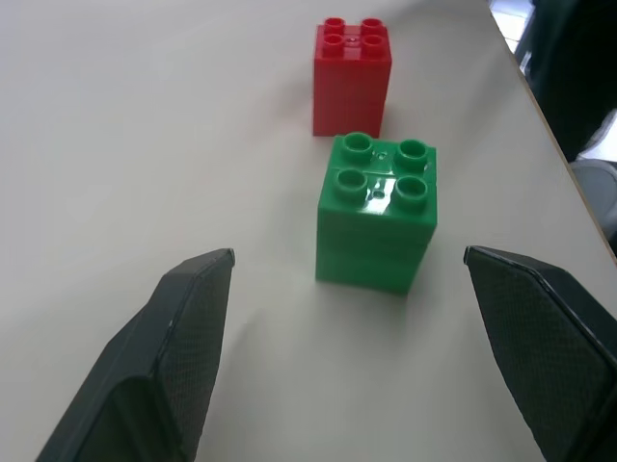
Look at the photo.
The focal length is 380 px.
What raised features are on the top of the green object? It has four round, hollow-looking studs arranged in a two-by-two grid.
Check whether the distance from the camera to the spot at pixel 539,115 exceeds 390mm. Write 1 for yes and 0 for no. 0
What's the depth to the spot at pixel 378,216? That's 100mm.
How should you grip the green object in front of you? Center your fingers around it and close them gently on its flat, opposite sides.
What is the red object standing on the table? It is a red toy building block with four round studs on top.
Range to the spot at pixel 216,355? About 81mm from the camera.
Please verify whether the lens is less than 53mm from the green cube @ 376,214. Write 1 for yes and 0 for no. 0
